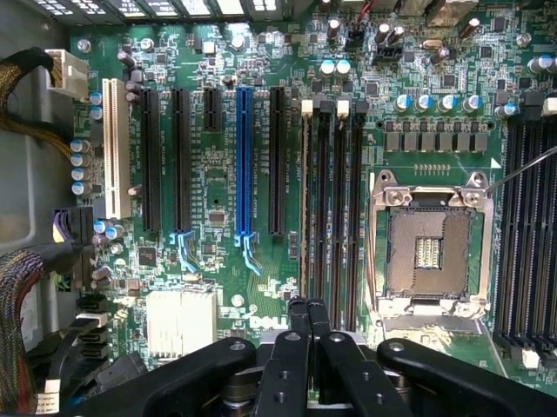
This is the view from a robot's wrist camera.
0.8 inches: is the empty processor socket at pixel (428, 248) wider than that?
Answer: yep
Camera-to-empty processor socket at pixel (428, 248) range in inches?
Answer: 8.4 inches
